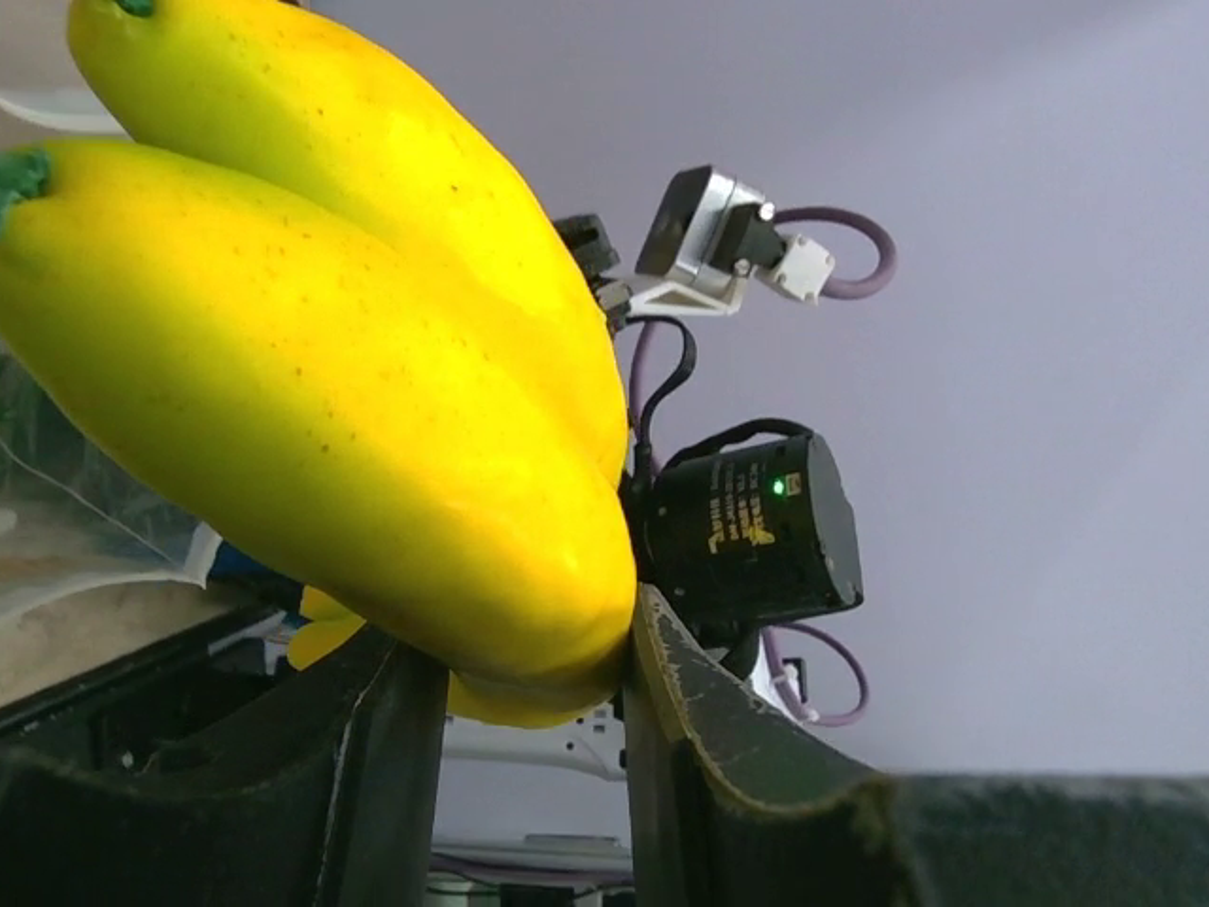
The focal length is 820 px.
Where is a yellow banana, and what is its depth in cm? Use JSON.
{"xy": [305, 401], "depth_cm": 7.1}
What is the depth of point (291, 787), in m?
0.06
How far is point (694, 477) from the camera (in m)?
0.27
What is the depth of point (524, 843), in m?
0.88
